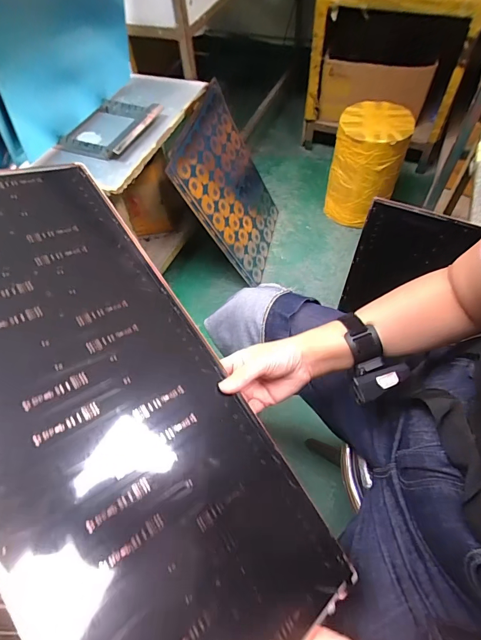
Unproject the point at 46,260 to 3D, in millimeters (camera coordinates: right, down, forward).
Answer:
(-203, -62, 382)

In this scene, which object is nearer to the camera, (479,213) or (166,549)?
(166,549)

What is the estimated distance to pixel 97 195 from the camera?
0.449 metres

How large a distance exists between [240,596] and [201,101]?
104.3 cm

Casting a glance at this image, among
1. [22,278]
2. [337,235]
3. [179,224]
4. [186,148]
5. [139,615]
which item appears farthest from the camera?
[337,235]

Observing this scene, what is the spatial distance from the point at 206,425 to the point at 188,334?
100 millimetres

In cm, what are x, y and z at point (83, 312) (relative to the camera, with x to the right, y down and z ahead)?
(-16.1, -0.8, 37.3)

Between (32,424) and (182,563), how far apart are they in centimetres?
17.3

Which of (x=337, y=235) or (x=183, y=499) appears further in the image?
(x=337, y=235)

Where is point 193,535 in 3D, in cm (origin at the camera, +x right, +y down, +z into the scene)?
(-4.2, 19.0, 32.2)

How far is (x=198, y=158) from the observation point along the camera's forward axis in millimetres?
958

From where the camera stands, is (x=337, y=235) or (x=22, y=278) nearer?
(x=22, y=278)

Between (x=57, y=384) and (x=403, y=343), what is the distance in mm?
369

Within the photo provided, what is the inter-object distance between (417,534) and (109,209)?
0.520 m

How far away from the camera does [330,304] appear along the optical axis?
117.0cm

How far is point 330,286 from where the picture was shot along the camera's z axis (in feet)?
3.899

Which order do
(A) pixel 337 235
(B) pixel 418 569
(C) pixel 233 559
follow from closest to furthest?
(C) pixel 233 559 → (B) pixel 418 569 → (A) pixel 337 235

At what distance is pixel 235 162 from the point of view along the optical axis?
1133mm

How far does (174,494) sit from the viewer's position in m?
0.332

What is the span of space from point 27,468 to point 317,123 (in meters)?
1.678

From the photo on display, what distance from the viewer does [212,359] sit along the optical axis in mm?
404

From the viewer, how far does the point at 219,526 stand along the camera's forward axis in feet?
1.097

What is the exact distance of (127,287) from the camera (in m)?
0.407
